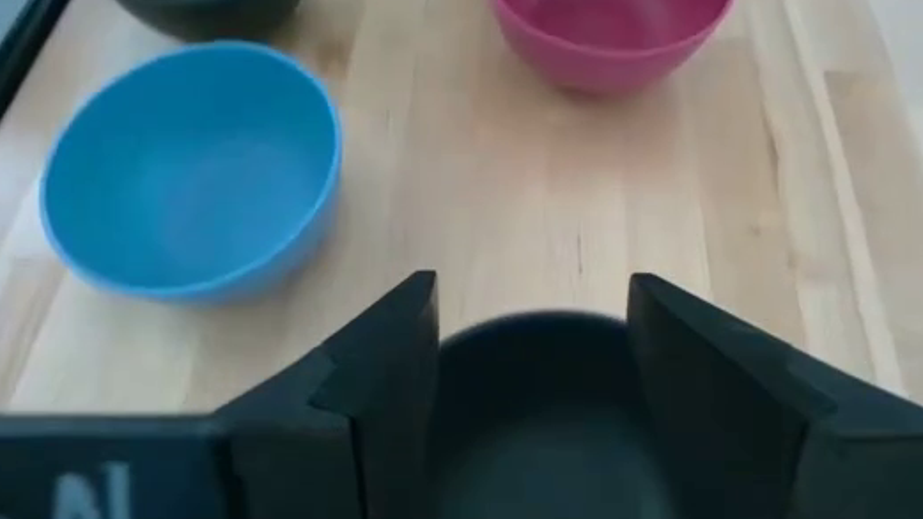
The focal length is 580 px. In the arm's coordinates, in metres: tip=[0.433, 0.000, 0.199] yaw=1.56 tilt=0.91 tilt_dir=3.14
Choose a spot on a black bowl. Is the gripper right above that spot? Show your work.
Black bowl: at (534, 408)
Where the gripper would land: (496, 460)
Offset right in the picture ≈ 0.017 m
Offset up in the picture ≈ 0.020 m
Picture right, in the arm's axes = (cos(yaw), sin(yaw)) = (cos(1.56), sin(1.56)) = (0.011, 1.000)
Picture up, in the arm's axes = (-sin(yaw), cos(yaw)) = (-1.000, 0.011)
Move = offset right · picture right + offset up · picture up = 0.017 · (0.011, 1.000) + 0.020 · (-1.000, 0.011) = (-0.020, 0.017) m
Goal = tip + move = (0.433, 0.000) + (-0.020, 0.017) = (0.413, 0.017) m
Length of the move = √((-0.020)² + 0.017²) = 0.026 m
Lined up (within 0.02 m)? 0.026 ≥ 0.02, so no
